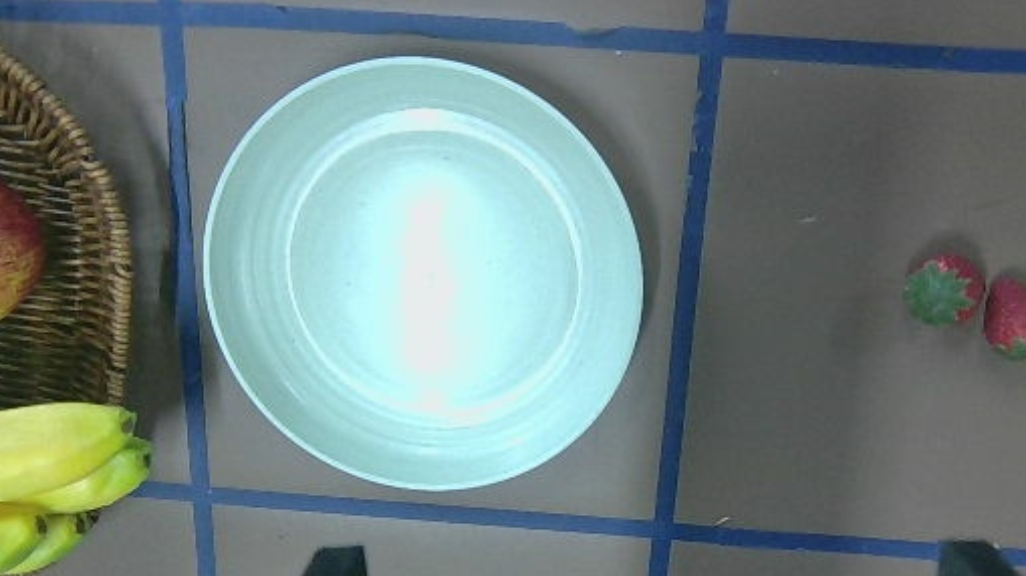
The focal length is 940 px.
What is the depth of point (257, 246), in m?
0.426
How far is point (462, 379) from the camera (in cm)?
44.8
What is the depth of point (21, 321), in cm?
45.1
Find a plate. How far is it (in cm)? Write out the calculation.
Position in the image: (426, 264)
Edge pixels: (204, 272), (639, 272)
Size in the image = 639 - 204 = 435 px
True size ≈ 19.4 cm
Depth = focal length · true size / size in the image = 940 · 19.4 / 435 = 41.9 cm
